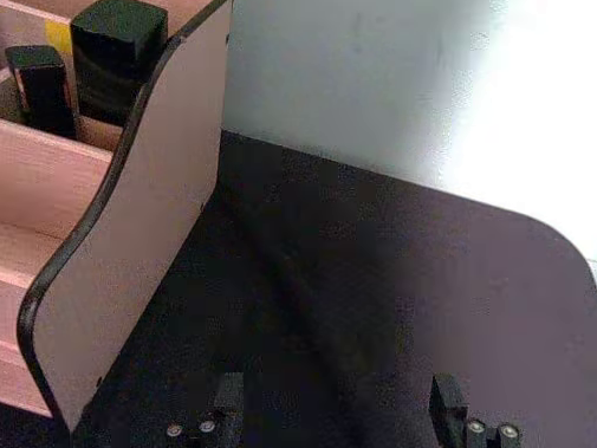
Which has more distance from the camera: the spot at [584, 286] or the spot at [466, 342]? spot at [584, 286]
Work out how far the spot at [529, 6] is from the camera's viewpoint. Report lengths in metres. 0.310
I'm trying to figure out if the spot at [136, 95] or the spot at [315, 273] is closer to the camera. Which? spot at [136, 95]
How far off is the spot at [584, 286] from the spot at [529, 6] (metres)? 0.211
